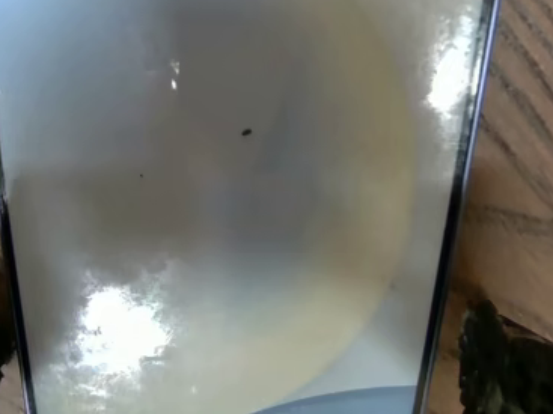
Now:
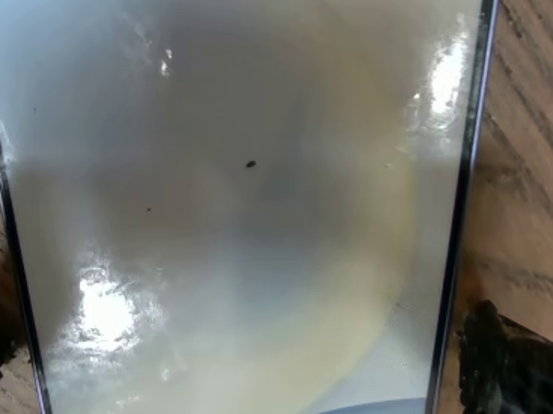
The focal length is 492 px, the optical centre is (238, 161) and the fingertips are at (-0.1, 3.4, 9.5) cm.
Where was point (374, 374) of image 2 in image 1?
[365, 359]
